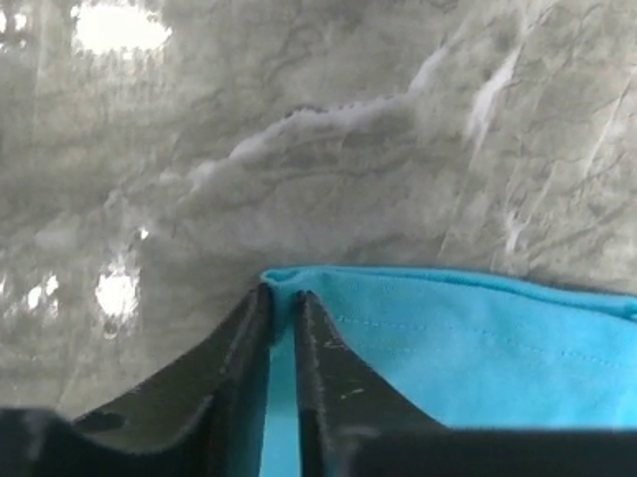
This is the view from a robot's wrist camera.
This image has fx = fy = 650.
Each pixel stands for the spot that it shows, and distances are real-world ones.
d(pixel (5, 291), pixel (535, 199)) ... 12.4 cm
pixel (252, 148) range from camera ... 14.0 cm
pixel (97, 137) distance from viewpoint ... 13.5 cm
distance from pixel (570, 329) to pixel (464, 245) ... 3.6 cm
